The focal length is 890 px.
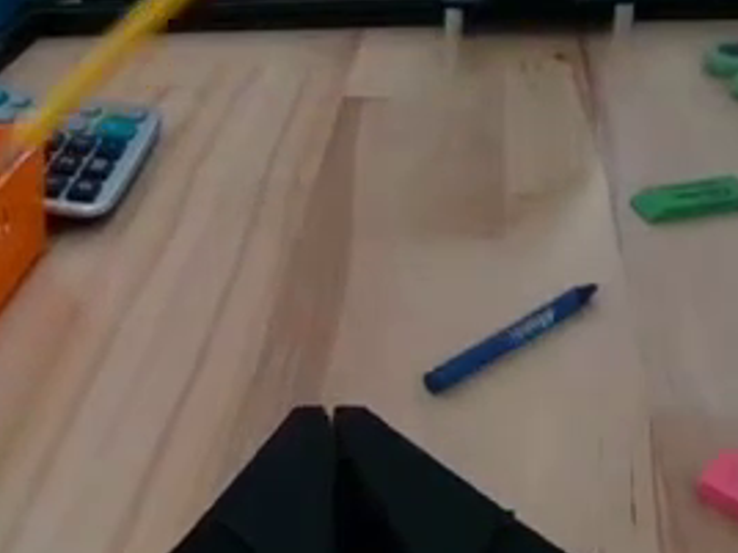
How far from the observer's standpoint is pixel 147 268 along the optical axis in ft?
1.291

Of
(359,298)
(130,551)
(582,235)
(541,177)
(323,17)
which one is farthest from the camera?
(323,17)

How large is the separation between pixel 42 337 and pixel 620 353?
0.226 meters

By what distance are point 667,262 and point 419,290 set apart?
0.338 ft

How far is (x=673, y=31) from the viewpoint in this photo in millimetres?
594

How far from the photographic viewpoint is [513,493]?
0.284m

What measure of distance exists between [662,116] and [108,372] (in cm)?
32.5

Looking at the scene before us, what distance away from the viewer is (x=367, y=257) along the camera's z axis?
15.61 inches

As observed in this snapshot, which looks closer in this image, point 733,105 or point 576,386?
point 576,386

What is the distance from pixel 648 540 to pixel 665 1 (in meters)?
0.439

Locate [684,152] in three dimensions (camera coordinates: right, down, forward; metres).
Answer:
(0.154, -0.061, 0.463)

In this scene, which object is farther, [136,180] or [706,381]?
[136,180]

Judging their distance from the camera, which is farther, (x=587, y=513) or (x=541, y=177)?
(x=541, y=177)

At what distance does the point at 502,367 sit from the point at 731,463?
3.23 inches

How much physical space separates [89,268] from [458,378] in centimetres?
17.8

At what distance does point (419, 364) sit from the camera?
0.335m

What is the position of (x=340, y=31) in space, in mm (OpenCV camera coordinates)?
(-22, -170, 627)

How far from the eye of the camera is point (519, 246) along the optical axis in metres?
0.399

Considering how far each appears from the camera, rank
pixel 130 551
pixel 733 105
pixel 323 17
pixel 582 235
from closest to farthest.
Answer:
pixel 130 551, pixel 582 235, pixel 733 105, pixel 323 17

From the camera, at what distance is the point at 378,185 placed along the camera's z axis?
44.8cm

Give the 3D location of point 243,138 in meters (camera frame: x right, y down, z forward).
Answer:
(-0.072, -0.077, 0.499)

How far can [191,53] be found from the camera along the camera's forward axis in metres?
0.609

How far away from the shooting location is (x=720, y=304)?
36.1 centimetres
